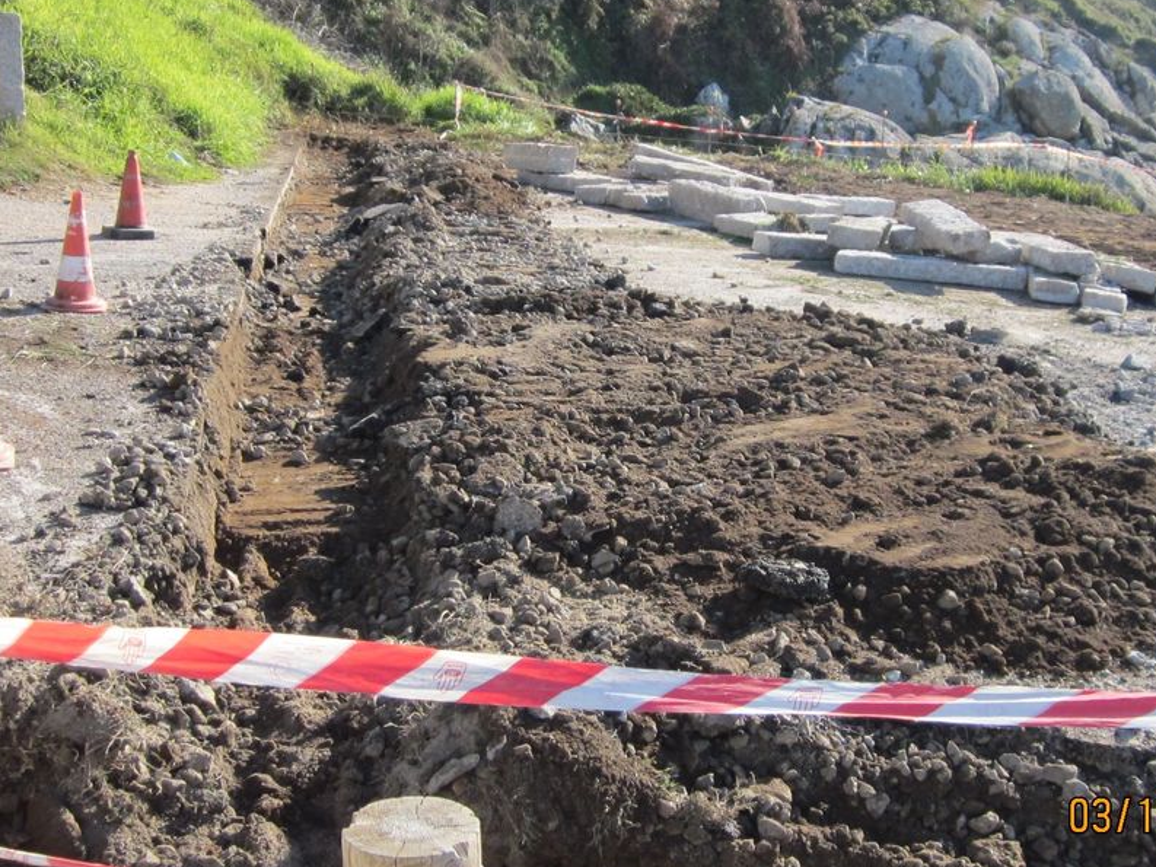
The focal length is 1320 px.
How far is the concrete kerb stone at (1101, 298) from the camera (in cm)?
1109.4
